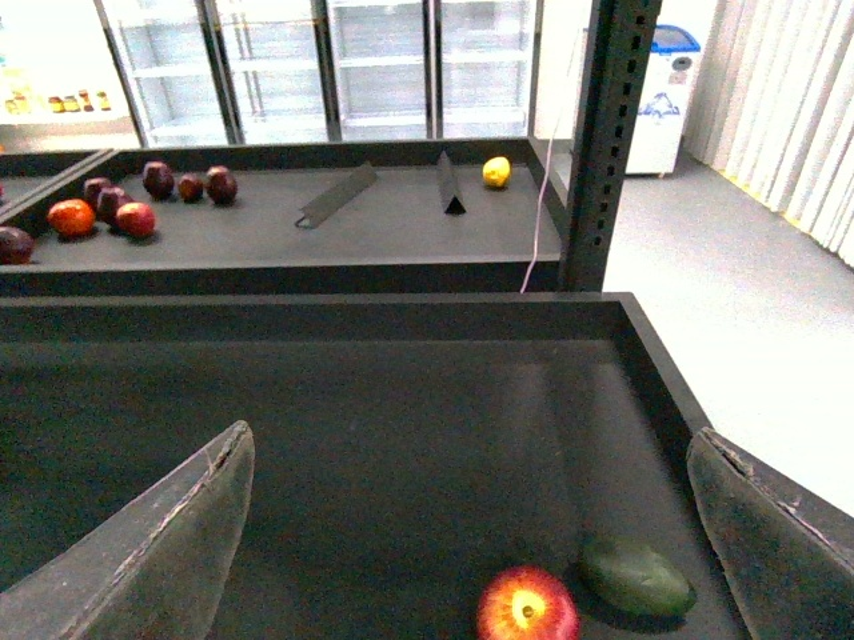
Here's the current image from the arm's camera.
[request] Is the apple left or right of the gripper, and by how much?
[reply] 0.069 metres right
[request] To grab the dark green fruit, do I steer left or right?
[reply] right
[request] To line the tool tip up with the dark green fruit, do you move up or down in the image?
[reply] down
[request] Looking through the wrist camera, do I go up or down to face the apple head-on?
[reply] down
